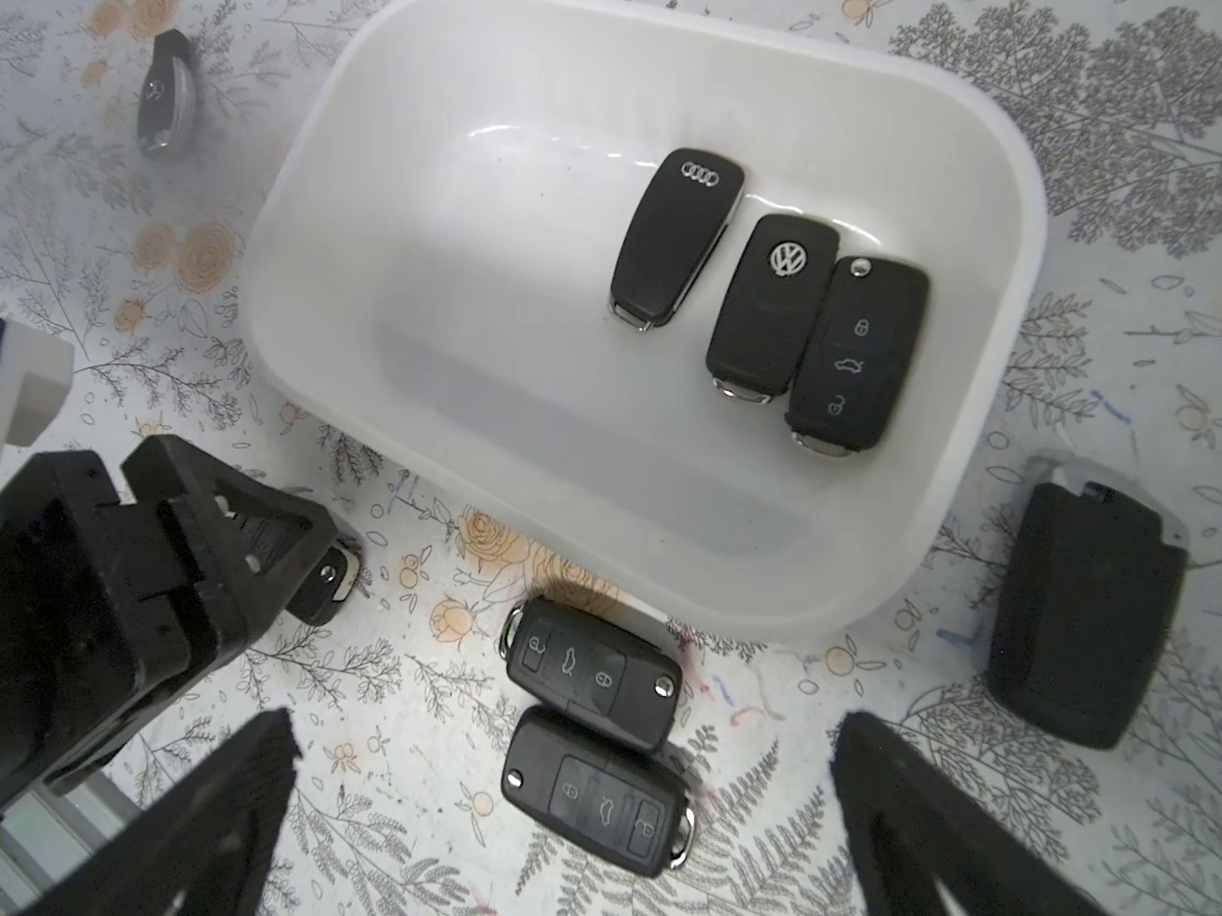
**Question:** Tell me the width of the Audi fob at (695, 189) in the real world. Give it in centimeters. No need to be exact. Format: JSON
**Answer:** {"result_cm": 3}

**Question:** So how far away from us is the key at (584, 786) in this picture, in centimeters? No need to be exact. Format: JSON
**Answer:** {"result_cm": 20}

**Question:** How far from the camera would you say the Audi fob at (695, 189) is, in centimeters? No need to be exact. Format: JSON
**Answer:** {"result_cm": 22}

